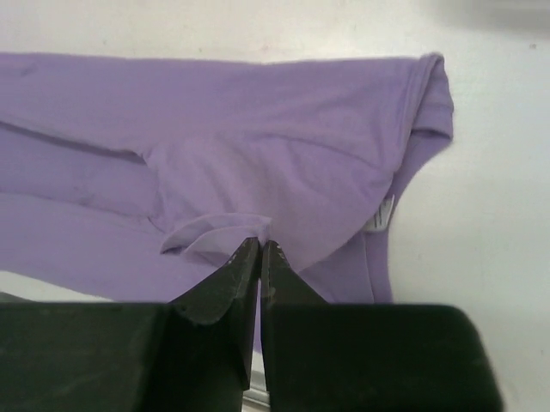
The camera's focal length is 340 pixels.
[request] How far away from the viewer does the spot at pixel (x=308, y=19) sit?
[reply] 10.9 in.
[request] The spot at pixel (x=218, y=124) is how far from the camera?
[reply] 11.1 in.
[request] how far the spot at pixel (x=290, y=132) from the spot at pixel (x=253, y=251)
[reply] 6.3 in.
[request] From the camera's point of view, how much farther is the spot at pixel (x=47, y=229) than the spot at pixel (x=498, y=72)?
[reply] 5.5 in.
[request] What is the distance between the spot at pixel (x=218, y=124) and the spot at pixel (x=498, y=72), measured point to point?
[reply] 8.4 in.
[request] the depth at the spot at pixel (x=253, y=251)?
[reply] 5.1 in.
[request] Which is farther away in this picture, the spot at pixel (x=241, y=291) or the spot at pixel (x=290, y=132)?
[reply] The spot at pixel (x=290, y=132).
